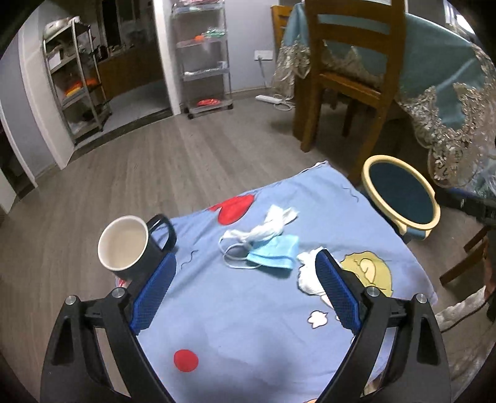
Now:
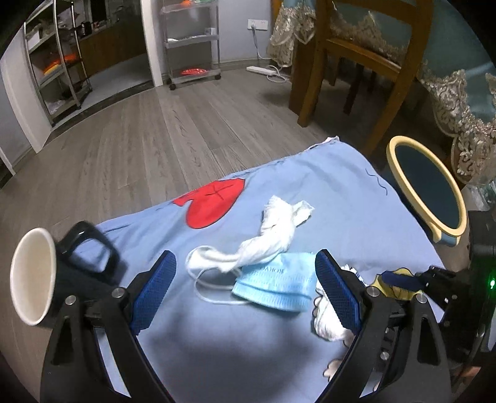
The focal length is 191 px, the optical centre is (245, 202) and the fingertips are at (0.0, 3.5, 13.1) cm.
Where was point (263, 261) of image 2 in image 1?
[264, 239]
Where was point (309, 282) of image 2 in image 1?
[291, 249]
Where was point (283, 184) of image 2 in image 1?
[279, 198]
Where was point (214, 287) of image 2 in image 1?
[235, 258]
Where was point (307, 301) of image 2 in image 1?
[290, 261]
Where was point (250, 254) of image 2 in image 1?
[255, 233]
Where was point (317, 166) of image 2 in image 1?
[304, 185]
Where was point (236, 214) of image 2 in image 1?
[249, 216]
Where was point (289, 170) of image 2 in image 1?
[284, 188]
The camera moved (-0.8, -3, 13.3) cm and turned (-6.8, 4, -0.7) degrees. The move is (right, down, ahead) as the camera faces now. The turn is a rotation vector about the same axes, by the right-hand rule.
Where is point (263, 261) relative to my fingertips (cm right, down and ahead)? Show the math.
Match in image 1: (264, 239)
Lens distortion: small
Without the rotation = (264, 239) rotated by (6.8, -4, 0.7) degrees = (250, 216)
Shift in y = 216 - 261 = -45 px
Pixels from centre = 216 - 202 = 14 px
Depth = (focal length * move down - pixels from centre * move ahead) / shift = (191 * (-3) - 14 * 13.3) / (-45) = (-573 - 186.2) / (-45) = -759.2 / (-45) = 16.9 cm
Right of the camera = (x - centre x) * depth / focal length = (263 - 245) * 16.9 / 191 = 1.6 cm
Down from the camera = (y - centre y) * depth / focal length = (261 - 202) * 16.9 / 191 = 5.2 cm
Offset = (right, down, depth) - fingertips = (1.6, 5.2, 16.9) - (0.0, 3.5, 13.1) = (1.6, 1.7, 3.8) cm
Between the fingers? no
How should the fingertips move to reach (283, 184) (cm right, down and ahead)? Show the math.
Match in image 1: (279, 198)
Lens distortion: small
Without the rotation = (279, 198) rotated by (6.8, -4, 0.7) degrees = (266, 176)
Shift in x = 266 - 283 = -17 px
Pixels from centre = 266 - 245 = 21 px
Depth = (focal length * move right - pixels from centre * move ahead) / shift = (191 * (-0.8) - 21 * 13.3) / (-17) = (-152.8 - 279.3) / (-17) = -432.1 / (-17) = 25.4 cm
Right of the camera = (x - centre x) * depth / focal length = (283 - 245) * 25.4 / 191 = 5.1 cm
Down from the camera = (y - centre y) * depth / focal length = (184 - 202) * 25.4 / 191 = -2.4 cm
Offset = (right, down, depth) - fingertips = (5.1, -2.4, 25.4) - (0.0, 3.5, 13.1) = (5.1, -5.9, 12.3) cm
Between the fingers? no
